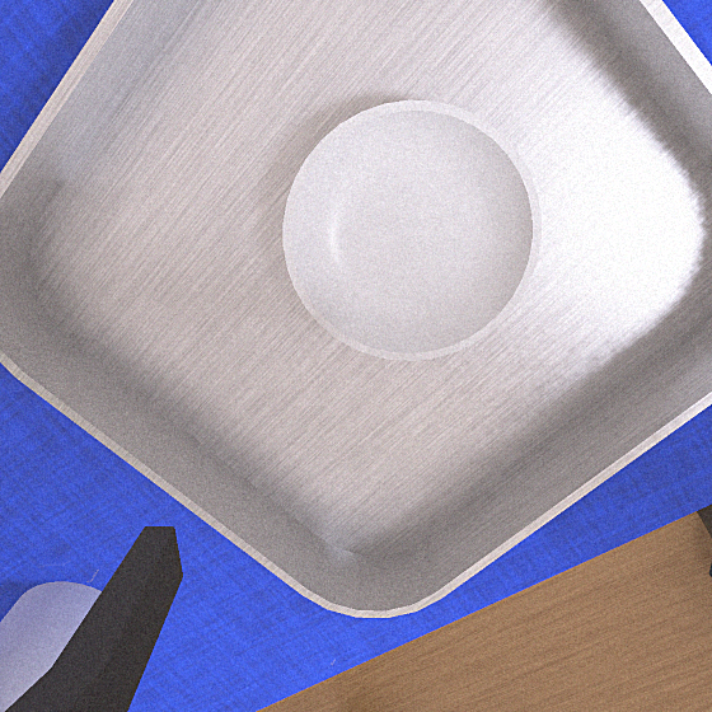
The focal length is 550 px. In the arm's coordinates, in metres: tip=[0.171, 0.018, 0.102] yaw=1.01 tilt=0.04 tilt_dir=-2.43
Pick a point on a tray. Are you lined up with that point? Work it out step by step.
Tray: pixel (223, 332)
Going straight down, the gripper lands at: (413, 334)
Error right in the picture: about -0.077 m
Error up in the picture: about -0.003 m
Picture right, in the arm's axes = (cos(yaw), sin(yaw)) = (cos(1.01), sin(1.01)) = (0.532, 0.847)
Picture up, in the arm's axes = (-sin(yaw), cos(yaw)) = (-0.847, 0.532)
Move = error right * picture right + error up * picture up = -0.077 * (0.532, 0.847) + (-0.003) * (-0.847, 0.532) = (-0.038, -0.067) m
New position = tip + move = (0.171, 0.018) + (-0.038, -0.067) = (0.133, -0.049) m
Distance to move = sqrt((-0.038)^2 + (-0.067)^2) = 0.077 m
Lined up (within 0.02 m)? 0.077 >= 0.02, so no
